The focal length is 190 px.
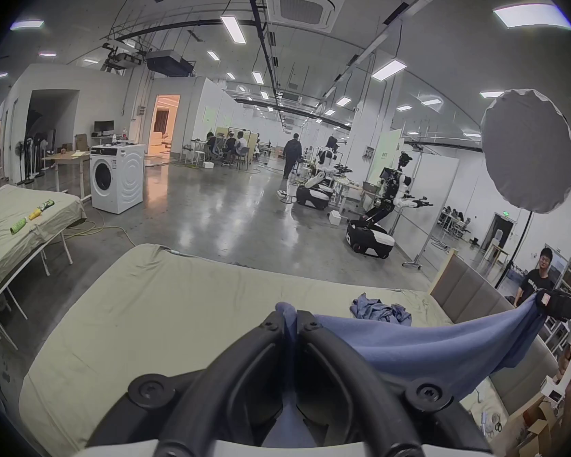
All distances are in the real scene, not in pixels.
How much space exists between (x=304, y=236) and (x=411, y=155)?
2.68m

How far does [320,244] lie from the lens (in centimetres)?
258.3

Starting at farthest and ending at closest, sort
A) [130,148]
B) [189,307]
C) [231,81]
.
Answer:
1. [231,81]
2. [130,148]
3. [189,307]

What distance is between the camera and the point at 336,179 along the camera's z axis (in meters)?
3.67

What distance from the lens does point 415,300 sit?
102.8cm

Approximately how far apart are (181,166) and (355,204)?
534.8 centimetres

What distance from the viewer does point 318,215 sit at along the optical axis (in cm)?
375.5

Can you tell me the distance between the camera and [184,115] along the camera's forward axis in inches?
217.12

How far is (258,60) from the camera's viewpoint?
553.1 centimetres

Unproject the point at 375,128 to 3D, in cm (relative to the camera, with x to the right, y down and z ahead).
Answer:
(279.5, -315.9, 516.3)

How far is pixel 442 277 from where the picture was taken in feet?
3.44

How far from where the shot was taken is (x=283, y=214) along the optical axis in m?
3.34

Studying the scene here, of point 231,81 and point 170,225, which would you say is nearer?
point 170,225

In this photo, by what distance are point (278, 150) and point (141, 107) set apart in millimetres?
5671

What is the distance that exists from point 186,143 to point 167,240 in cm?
570.5

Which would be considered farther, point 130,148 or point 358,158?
point 358,158

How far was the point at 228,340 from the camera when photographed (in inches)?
22.87

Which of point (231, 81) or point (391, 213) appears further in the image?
point (231, 81)

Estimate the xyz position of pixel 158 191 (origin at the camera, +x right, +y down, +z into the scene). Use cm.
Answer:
(-227.4, -67.1, 297.0)

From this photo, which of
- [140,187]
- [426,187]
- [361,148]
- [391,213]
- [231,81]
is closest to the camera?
[140,187]

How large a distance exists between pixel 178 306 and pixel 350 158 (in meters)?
6.11

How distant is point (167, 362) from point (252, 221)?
2.37 metres

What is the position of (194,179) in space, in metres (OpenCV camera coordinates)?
(-2.120, -1.144, 4.139)
